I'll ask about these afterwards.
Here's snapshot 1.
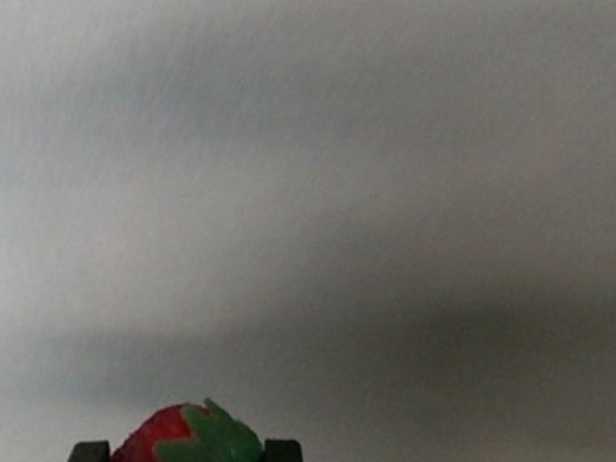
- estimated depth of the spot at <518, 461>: 18 cm
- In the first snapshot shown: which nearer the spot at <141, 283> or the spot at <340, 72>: The spot at <340, 72>
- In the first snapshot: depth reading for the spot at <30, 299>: 24 cm
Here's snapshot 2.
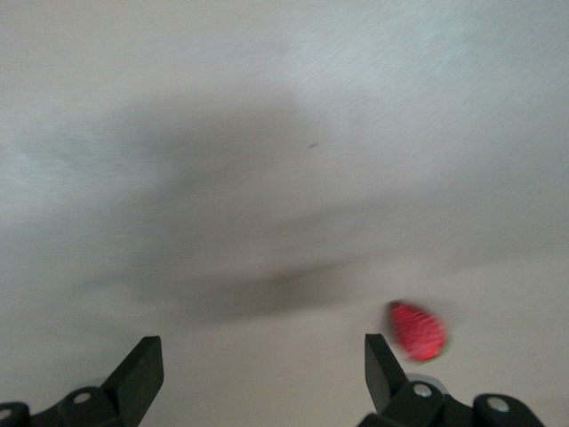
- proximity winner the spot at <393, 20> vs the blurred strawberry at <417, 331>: The spot at <393, 20>
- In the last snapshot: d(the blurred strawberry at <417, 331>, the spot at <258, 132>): 15 cm
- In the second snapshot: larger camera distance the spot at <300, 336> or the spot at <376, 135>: The spot at <300, 336>
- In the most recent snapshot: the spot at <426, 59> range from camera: 18 cm
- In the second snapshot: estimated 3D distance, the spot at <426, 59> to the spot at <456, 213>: 9 cm
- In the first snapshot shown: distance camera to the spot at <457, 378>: 18 cm
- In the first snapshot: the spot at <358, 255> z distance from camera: 18 cm
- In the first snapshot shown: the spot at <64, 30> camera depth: 20 cm
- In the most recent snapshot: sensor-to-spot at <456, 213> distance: 20 cm
